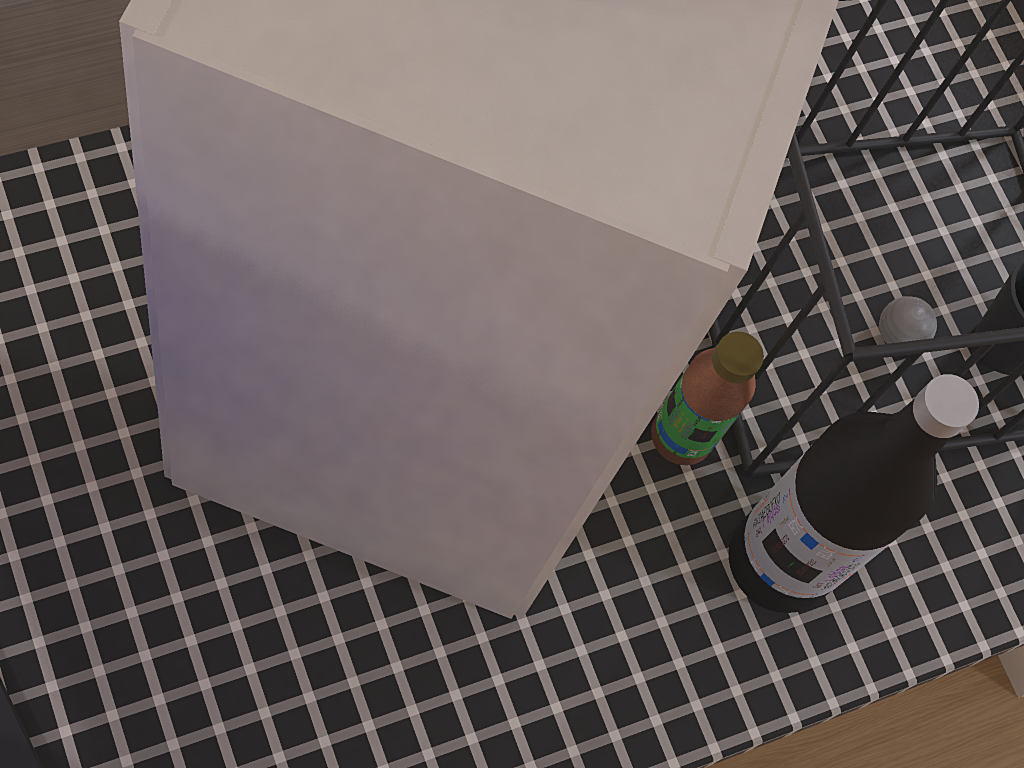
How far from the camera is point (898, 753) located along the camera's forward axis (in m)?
1.86

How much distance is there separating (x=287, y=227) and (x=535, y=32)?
145mm

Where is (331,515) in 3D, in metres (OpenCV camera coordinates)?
(-0.113, 0.083, 1.070)

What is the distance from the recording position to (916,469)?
0.95m

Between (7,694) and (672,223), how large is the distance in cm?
60.7

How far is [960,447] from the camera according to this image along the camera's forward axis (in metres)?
1.22

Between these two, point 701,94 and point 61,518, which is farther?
point 61,518

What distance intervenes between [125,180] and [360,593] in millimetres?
343

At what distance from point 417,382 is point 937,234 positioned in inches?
23.59

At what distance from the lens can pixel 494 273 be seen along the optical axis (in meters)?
0.71

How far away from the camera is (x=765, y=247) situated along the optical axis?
1268mm

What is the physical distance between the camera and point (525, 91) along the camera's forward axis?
0.66 meters

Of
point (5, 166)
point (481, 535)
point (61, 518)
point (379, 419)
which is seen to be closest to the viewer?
point (379, 419)

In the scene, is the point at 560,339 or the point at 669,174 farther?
the point at 560,339

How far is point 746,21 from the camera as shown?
690 millimetres

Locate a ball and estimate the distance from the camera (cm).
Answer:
[907,320], 121.9 cm

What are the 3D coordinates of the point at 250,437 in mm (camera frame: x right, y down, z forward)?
(-153, 31, 994)

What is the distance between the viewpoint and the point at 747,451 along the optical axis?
3.915 ft
